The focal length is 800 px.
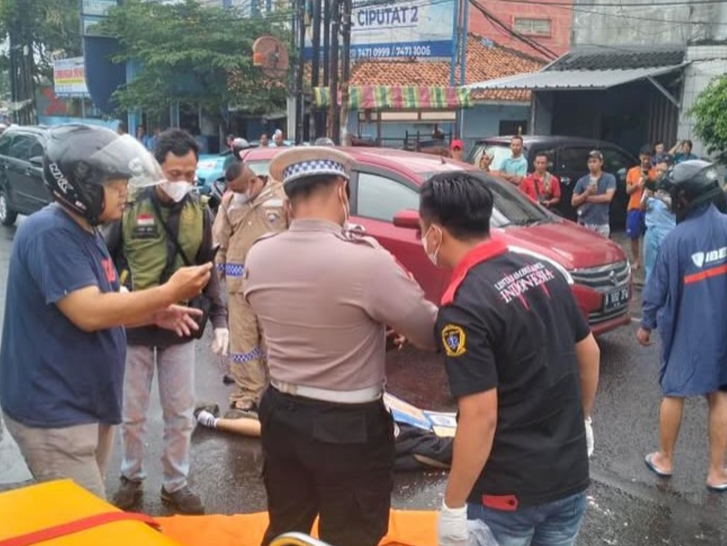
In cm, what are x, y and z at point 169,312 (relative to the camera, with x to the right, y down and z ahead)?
(-70, 14, 289)

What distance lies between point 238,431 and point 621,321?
12.2 ft

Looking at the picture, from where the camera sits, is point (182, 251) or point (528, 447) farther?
point (182, 251)

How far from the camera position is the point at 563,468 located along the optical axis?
2310mm

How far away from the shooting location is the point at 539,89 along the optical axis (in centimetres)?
1663

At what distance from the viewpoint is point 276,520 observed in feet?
8.77

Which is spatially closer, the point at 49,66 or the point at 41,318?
the point at 41,318

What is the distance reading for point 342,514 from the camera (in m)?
2.50

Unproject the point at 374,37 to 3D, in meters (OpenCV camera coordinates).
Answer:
(0.33, -6.81, 23.04)

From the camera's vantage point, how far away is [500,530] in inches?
92.1

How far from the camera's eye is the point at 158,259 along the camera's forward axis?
158 inches

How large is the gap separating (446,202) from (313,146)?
579 mm

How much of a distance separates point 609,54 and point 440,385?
43.1ft

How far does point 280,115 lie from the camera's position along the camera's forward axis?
24.9 m

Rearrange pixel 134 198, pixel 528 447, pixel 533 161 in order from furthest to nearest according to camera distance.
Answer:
pixel 533 161, pixel 134 198, pixel 528 447

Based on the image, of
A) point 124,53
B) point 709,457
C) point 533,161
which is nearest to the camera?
point 709,457

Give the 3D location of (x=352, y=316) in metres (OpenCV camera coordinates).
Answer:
(-0.03, 0.13, 2.37)

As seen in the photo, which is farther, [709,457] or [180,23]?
[180,23]

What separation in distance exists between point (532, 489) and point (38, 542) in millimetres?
1300

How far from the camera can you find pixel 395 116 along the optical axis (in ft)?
76.4

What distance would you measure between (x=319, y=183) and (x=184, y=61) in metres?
22.1

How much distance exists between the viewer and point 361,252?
2.36 meters

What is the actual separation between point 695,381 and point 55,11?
37572 millimetres
